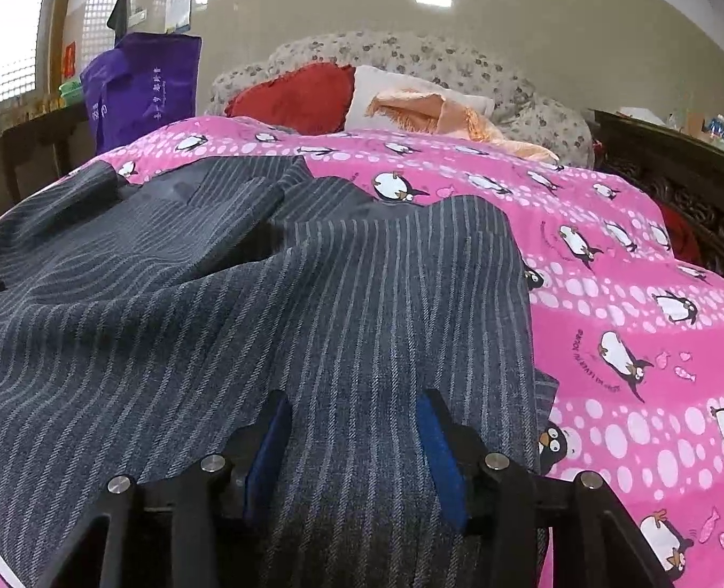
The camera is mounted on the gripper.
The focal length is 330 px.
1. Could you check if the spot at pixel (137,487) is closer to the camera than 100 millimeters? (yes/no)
yes
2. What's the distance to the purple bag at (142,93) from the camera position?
54.5 centimeters, roughly.
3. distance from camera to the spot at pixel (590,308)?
It's about 20.8 centimeters away.
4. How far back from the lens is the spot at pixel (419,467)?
Somewhere near 9.7 centimeters.
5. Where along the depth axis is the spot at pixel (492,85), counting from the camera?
It's roughly 80.0 centimeters from the lens.
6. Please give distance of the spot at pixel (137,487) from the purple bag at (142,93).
Looks like 85.9 centimeters.
